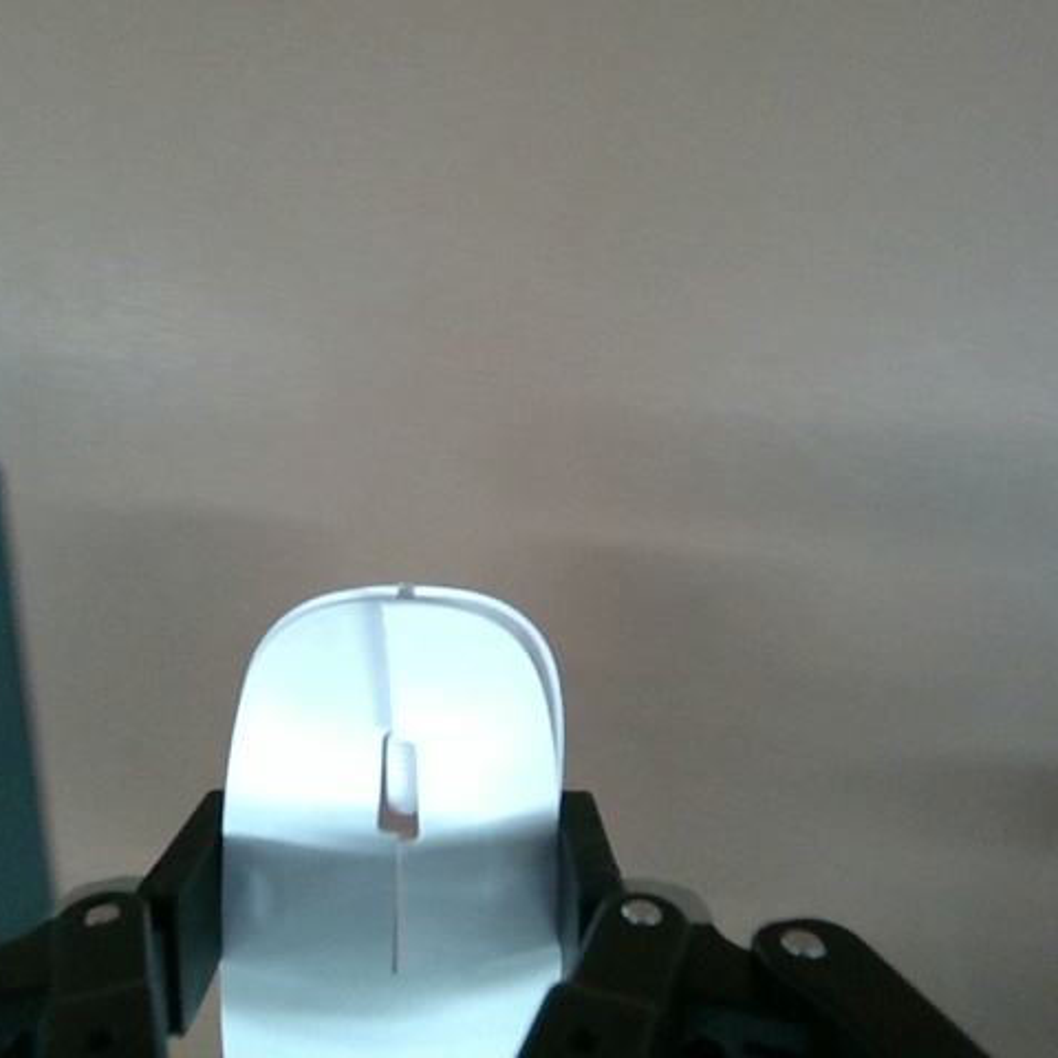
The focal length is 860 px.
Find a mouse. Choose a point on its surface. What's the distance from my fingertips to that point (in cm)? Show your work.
Where the fingertips would meet: at (396, 861), depth ≈ 16.4 cm
Mouse: at (395, 754), depth ≈ 14.0 cm
Ahead = object depth - fingertip depth = 14.0 - 16.4 = -2.4 cm
Right of the fingertips ≈ 0.1 cm
Down from the fingertips ≈ -2.7 cm
Distance = √(ahead² + right² + down²) = √((-2.4)² + 0.1² + (-2.7)²) = 3.6 cm
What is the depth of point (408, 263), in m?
0.259
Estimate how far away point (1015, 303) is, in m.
0.253
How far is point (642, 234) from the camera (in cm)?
25.5
